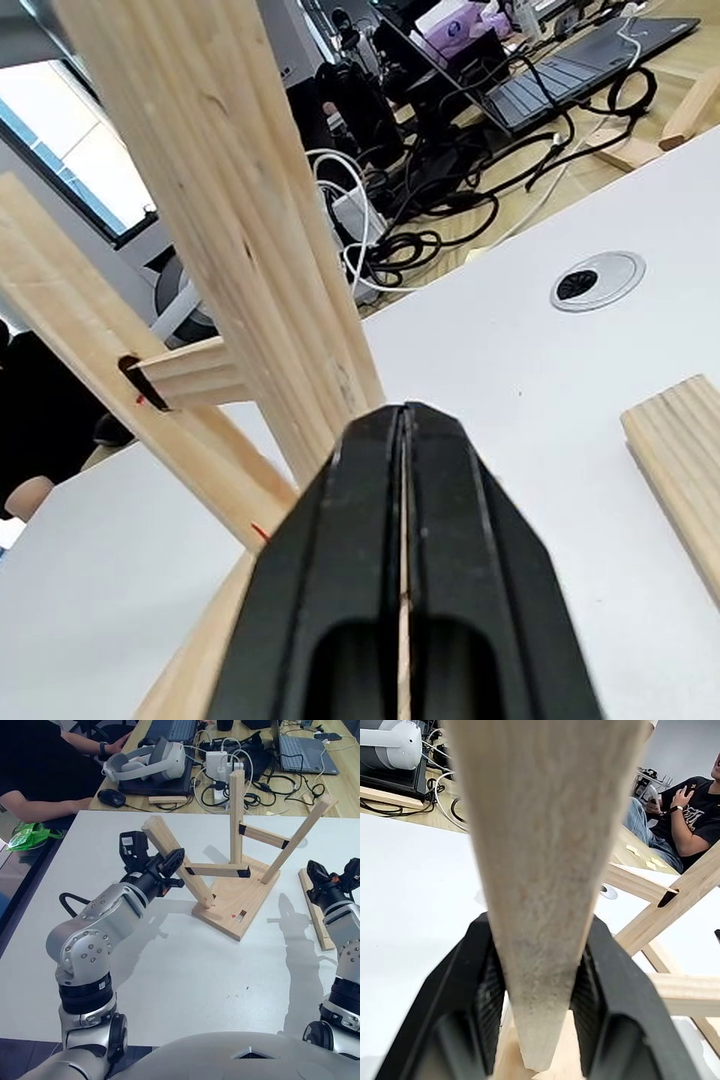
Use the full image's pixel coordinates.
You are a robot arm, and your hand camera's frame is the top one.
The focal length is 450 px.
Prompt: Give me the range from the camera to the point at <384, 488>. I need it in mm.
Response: 68 mm.

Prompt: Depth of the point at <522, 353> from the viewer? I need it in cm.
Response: 27.8 cm.

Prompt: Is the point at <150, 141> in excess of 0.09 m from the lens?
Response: Yes.

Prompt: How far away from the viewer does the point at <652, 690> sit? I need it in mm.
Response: 127 mm.

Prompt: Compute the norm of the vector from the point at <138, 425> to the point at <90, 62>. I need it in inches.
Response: 5.3 in.

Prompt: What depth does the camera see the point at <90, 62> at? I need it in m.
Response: 0.104 m.

